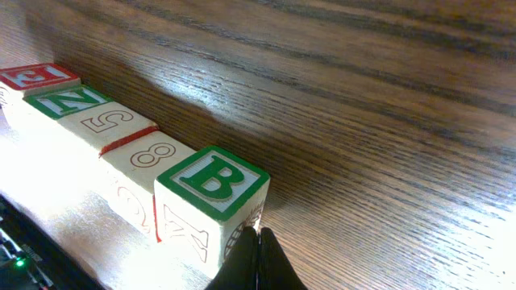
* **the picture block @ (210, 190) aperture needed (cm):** 3.2
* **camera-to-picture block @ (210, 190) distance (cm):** 8.5
